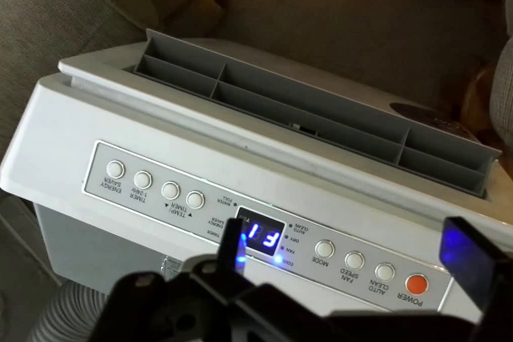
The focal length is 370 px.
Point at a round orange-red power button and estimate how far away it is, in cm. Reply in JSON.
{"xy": [416, 284], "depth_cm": 29.4}
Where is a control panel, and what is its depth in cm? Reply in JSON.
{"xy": [304, 255], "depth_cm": 30.3}
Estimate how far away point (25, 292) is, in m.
1.29
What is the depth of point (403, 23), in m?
1.00
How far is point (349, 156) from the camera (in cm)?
31.6
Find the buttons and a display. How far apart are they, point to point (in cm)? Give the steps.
Buttons: pixel (325, 248), depth ~ 29.9 cm
Display: pixel (260, 234), depth ~ 30.5 cm
Gap across the image ~ 5.4 cm
Depth gap = 30.5 - 29.9 = 0.6 cm
Straight-line distance = sqrt(gap across the image**2 + depth gap**2) = sqrt(5.4**2 + 0.6**2) = 5.4 cm
